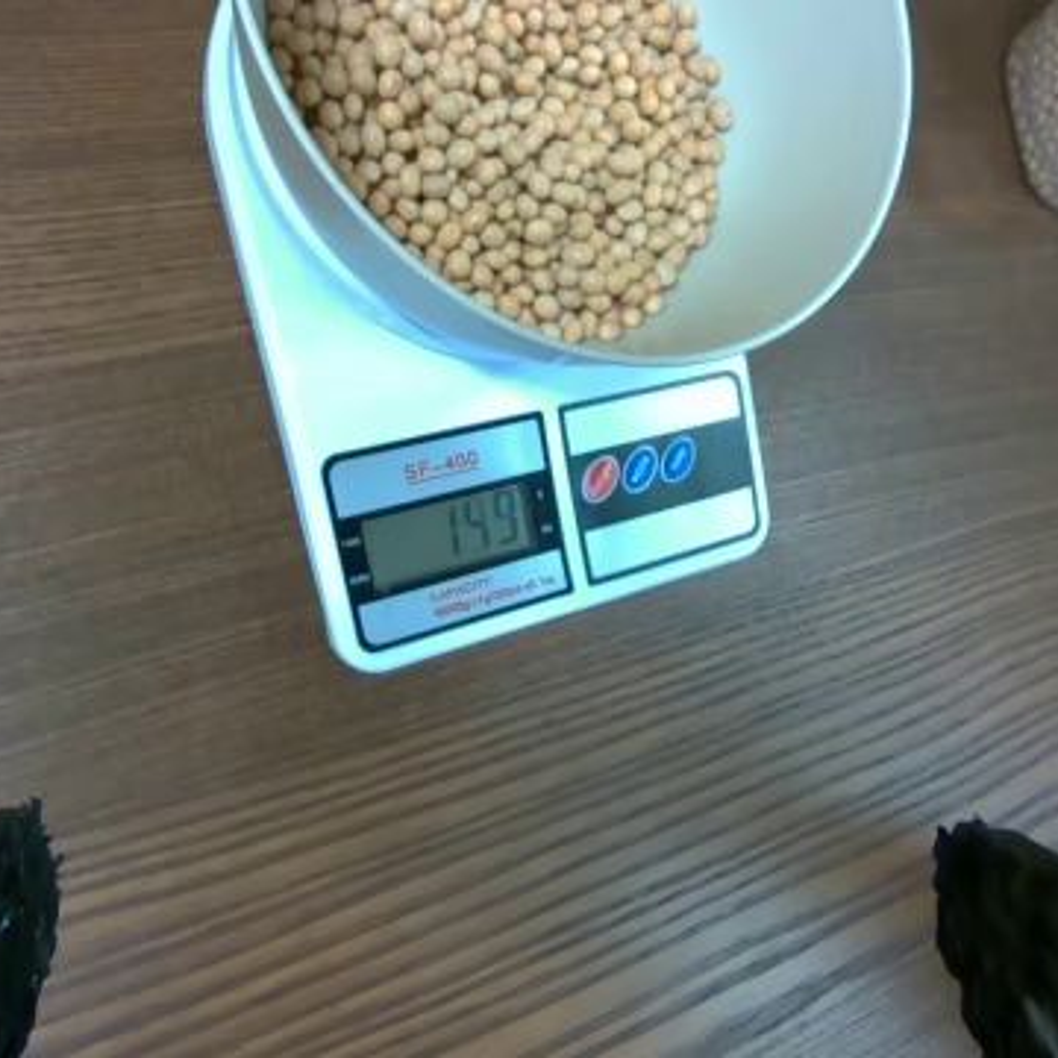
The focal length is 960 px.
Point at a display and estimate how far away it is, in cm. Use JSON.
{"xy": [442, 539], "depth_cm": 27.0}
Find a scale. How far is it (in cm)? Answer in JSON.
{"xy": [521, 486], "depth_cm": 27.9}
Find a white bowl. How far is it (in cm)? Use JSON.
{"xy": [815, 54], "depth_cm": 25.6}
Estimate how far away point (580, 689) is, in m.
0.305
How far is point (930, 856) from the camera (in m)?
0.360
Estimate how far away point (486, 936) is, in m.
0.288
